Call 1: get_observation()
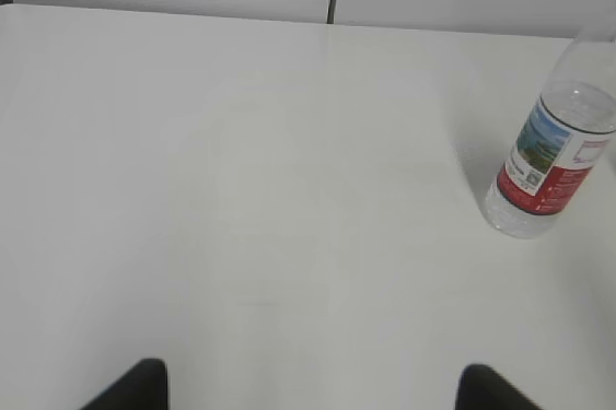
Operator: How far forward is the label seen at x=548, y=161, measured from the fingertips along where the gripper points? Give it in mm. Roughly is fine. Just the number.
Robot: 295
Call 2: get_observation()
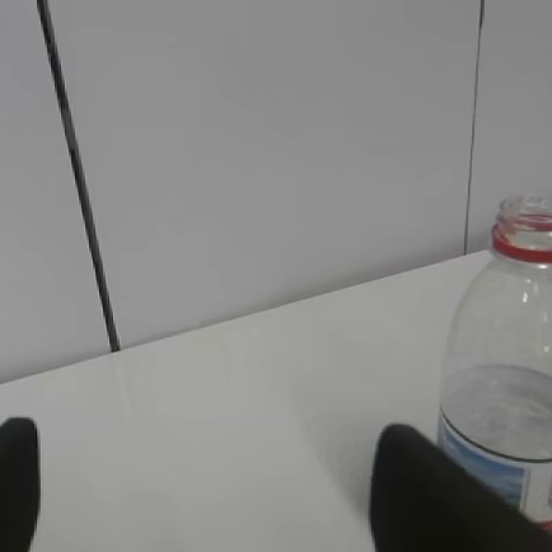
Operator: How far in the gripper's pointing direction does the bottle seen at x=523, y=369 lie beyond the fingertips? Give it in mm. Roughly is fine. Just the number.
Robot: 135
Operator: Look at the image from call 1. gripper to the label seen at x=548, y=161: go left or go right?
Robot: right
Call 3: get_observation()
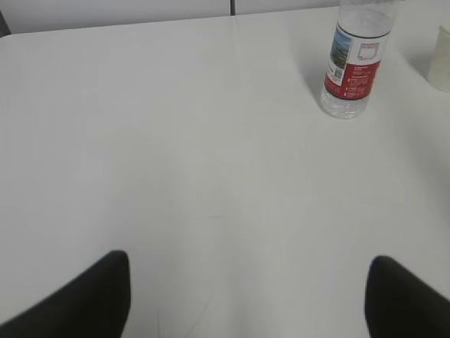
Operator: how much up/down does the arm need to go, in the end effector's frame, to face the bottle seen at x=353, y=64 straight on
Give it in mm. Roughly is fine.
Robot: up: 36
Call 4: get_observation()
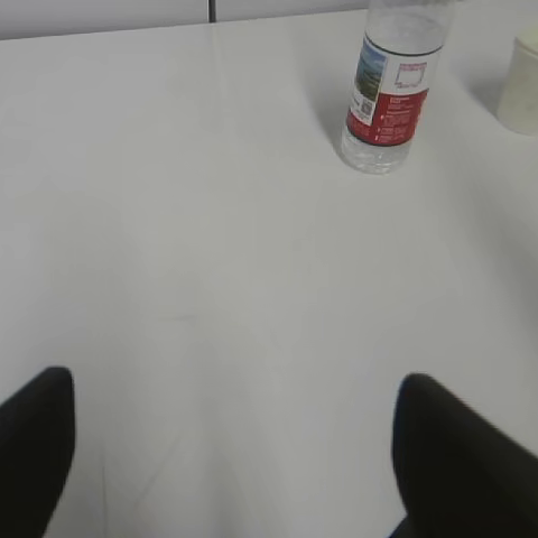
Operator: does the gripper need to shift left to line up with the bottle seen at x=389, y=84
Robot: No
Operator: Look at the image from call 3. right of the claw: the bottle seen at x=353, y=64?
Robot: Yes
